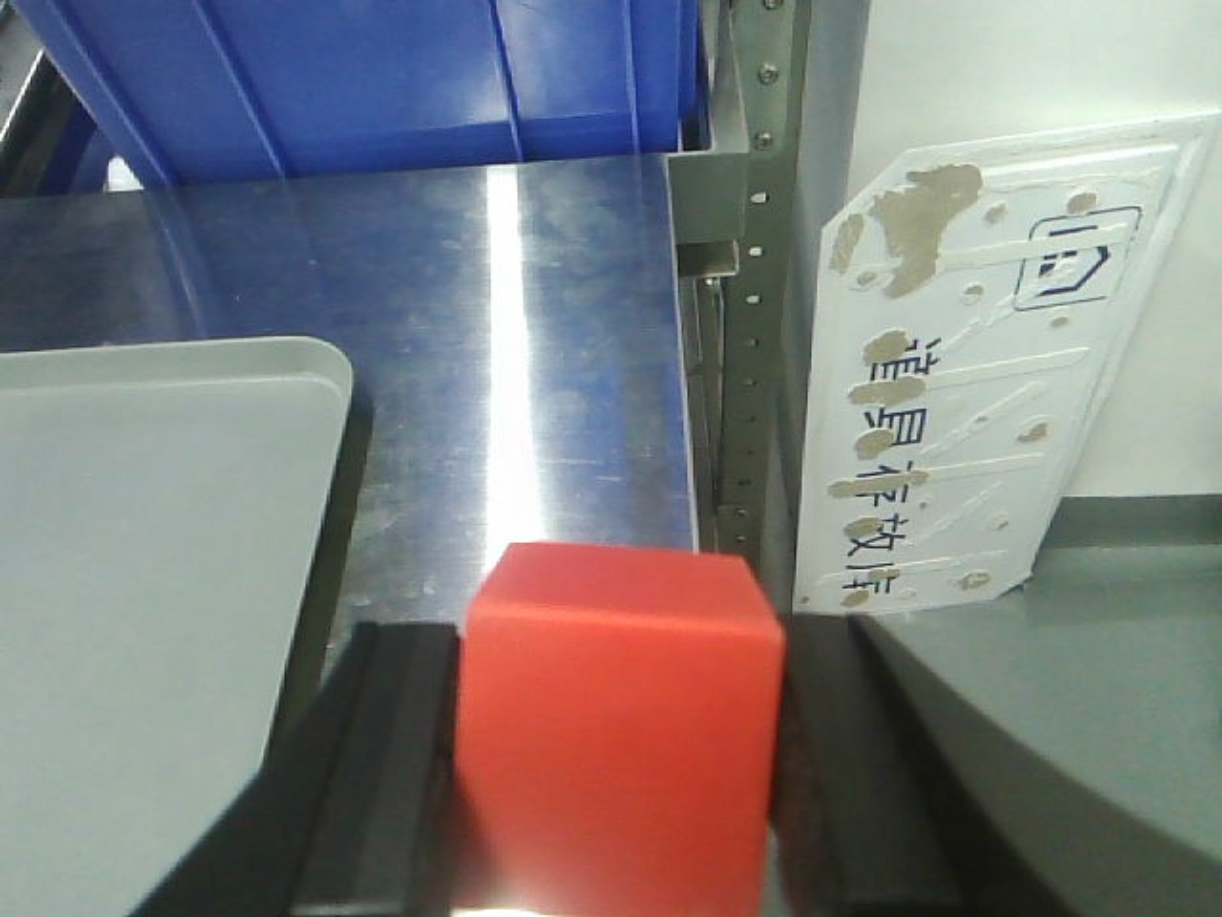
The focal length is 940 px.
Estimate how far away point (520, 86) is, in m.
0.481
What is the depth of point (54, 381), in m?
0.415
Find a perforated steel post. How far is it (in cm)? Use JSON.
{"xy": [766, 289], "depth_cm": 75.7}
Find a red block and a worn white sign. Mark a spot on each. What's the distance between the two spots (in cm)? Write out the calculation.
Red block: pixel (623, 736), depth ~ 9.4 cm
Worn white sign: pixel (972, 384), depth ~ 91.7 cm
Difference in the image plane ~ 35.6 cm
Depth difference = 91.7 - 9.4 = 82.3 cm
Distance = sqrt(difference in the image plane**2 + depth difference**2) = sqrt(35.6**2 + 82.3**2) = 89.7 cm
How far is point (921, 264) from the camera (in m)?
0.805
